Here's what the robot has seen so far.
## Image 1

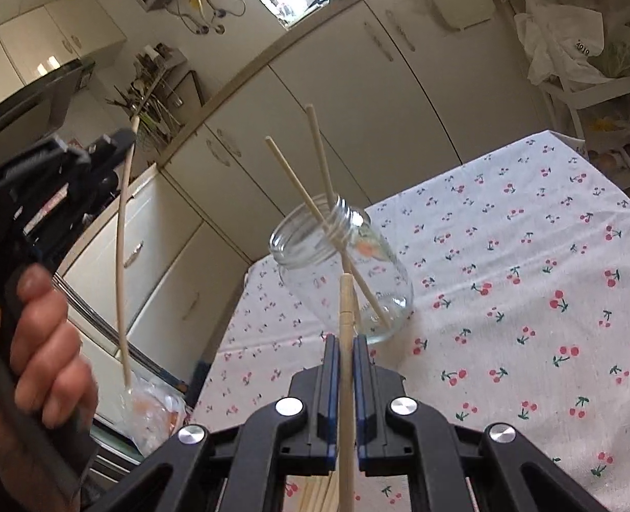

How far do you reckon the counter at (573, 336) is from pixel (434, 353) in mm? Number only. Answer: 105
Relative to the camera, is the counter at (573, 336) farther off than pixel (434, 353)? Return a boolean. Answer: False
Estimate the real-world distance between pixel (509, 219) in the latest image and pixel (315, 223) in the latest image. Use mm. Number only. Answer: 184
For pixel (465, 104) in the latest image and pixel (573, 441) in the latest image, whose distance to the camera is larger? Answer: pixel (465, 104) in the latest image
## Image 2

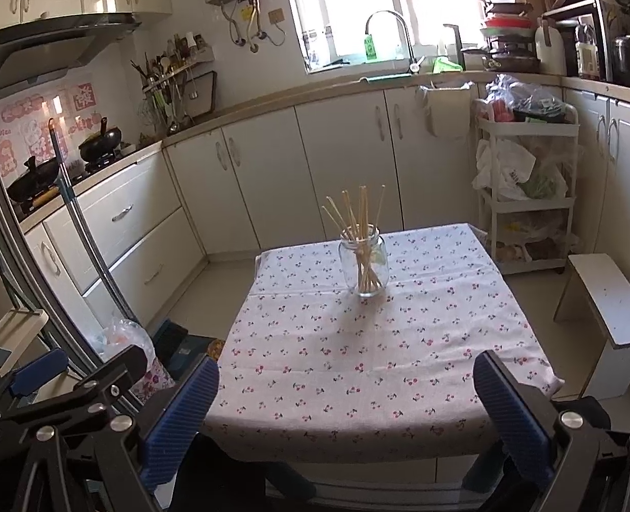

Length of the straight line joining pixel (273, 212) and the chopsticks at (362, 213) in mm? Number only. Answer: 1023
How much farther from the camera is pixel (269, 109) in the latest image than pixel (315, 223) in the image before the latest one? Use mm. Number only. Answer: 1020
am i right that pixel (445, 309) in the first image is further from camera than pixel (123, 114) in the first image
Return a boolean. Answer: False
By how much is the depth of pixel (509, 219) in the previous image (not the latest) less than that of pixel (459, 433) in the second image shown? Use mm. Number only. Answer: 57
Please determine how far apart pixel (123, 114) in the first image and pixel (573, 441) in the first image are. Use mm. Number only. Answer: 2271
